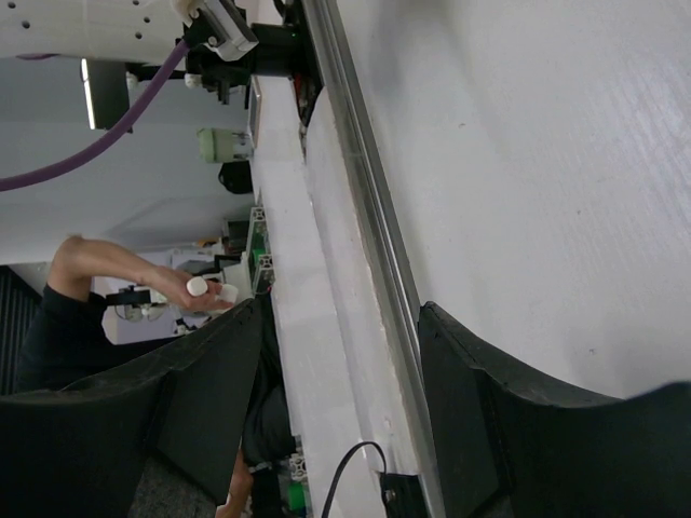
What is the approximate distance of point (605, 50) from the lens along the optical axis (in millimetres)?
165

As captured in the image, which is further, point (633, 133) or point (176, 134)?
point (176, 134)

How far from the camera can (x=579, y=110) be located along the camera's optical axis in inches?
7.04

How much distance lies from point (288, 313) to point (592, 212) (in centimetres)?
67.3

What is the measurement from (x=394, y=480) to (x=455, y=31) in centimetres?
35.0

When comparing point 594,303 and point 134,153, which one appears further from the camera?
point 134,153

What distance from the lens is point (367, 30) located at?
1.228 feet

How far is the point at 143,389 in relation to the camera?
7.2 cm

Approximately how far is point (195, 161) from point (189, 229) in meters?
0.503

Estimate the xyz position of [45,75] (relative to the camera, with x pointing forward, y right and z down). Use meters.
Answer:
(2.395, -1.768, -1.036)

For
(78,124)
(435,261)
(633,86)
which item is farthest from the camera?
(78,124)

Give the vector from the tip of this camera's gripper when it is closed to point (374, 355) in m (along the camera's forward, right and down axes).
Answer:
(0.257, 0.024, 0.076)

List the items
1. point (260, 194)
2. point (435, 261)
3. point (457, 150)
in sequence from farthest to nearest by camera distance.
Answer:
point (260, 194)
point (435, 261)
point (457, 150)

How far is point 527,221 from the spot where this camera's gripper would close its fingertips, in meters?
0.118

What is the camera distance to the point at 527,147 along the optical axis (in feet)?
0.682

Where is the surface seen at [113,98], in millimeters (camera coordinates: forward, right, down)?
(1037, -596, -389)

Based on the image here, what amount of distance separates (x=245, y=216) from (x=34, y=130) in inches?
52.93

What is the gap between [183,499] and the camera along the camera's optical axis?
8.5cm

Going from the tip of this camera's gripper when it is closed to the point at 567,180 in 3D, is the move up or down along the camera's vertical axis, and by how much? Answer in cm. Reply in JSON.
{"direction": "up", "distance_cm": 5.3}

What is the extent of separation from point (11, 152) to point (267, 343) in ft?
8.059

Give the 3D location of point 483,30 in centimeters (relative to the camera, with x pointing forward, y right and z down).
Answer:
(23.2, 7.1, -12.4)

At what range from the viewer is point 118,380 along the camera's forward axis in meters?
0.078

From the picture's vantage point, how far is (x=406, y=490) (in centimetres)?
34.6

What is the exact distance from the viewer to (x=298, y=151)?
64.0cm

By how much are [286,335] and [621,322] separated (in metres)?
0.724

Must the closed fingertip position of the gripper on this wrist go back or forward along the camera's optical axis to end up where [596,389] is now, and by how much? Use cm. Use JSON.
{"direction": "forward", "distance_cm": 3.2}

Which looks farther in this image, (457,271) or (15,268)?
(15,268)
